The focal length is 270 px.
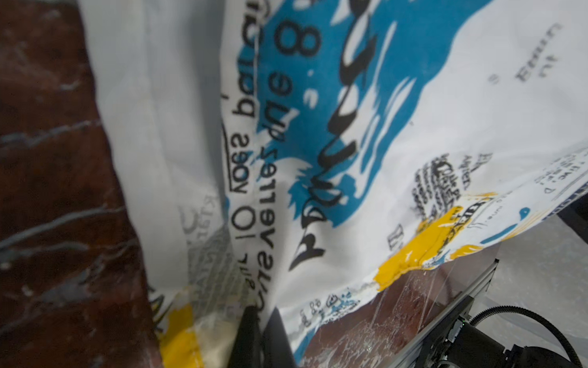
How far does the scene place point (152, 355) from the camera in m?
0.087

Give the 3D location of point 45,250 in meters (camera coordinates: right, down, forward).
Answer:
(-0.058, 0.014, 0.057)

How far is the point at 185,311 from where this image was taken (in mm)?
89

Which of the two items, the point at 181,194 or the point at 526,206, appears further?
the point at 526,206

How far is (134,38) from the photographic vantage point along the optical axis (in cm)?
5.3

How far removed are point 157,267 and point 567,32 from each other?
0.412 feet

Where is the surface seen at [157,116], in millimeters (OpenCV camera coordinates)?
(-34, -15, 61)

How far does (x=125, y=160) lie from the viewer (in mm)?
62

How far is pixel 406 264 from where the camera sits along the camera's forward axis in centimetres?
17.0

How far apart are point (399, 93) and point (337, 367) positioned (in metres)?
0.203

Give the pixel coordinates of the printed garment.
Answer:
[422,78]

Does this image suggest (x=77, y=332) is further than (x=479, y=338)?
No

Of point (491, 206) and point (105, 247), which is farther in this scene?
point (491, 206)

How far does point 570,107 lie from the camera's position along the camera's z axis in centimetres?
9.6

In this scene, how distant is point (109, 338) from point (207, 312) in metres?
0.031

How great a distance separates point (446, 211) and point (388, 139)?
0.079 meters

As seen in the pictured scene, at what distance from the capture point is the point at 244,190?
0.075 meters

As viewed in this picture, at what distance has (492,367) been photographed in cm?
40.5
